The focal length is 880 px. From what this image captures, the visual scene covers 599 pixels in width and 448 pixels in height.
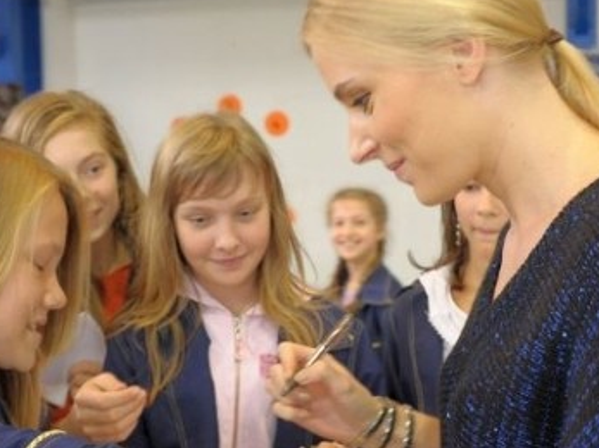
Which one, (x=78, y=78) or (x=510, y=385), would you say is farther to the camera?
(x=78, y=78)

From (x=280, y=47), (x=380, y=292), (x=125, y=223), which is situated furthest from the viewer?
(x=280, y=47)

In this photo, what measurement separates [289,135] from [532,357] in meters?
6.20

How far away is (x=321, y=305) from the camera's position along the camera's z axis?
1.69 m

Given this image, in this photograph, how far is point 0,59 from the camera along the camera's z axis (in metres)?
6.95

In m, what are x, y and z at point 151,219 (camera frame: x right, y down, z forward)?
(-0.28, -0.01, 1.64)

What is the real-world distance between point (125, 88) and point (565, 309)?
22.2 ft

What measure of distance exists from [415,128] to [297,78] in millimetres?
6028

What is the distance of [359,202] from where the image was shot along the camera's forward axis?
3845 millimetres

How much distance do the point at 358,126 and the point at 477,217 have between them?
1.13 m

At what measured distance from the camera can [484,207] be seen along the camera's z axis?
6.50 ft

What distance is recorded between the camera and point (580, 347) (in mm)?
712

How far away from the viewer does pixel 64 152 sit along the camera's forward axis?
6.18 ft

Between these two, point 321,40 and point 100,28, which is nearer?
point 321,40

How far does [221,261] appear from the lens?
1.59 m

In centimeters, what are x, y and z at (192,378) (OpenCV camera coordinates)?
(-18, 27, 153)

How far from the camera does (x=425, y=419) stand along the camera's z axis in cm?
129

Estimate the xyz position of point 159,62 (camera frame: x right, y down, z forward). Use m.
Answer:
(-1.12, -1.29, 7.09)

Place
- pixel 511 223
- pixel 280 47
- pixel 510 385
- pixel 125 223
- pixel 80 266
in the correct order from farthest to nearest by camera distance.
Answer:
pixel 280 47 > pixel 125 223 > pixel 80 266 > pixel 511 223 > pixel 510 385

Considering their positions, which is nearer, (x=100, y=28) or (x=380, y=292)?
(x=380, y=292)

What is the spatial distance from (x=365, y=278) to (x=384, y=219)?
282 millimetres

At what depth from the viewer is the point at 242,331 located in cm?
162

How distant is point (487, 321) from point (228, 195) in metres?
0.80
